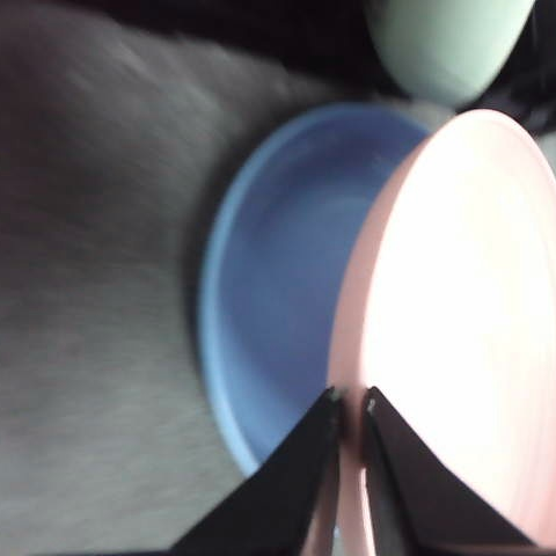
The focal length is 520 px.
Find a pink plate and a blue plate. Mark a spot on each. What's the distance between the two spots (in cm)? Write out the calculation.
Pink plate: at (461, 312), depth ≈ 21.7 cm
Blue plate: at (299, 199), depth ≈ 24.7 cm
Gap across the image ≈ 8.7 cm
Depth gap = 24.7 - 21.7 = 3.0 cm
Straight-line distance = sqrt(gap across the image^2 + depth gap^2) = sqrt(8.7^2 + 3.0^2) = 9.2 cm
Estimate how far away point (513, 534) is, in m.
0.07
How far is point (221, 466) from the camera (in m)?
0.22
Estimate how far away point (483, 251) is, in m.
0.23
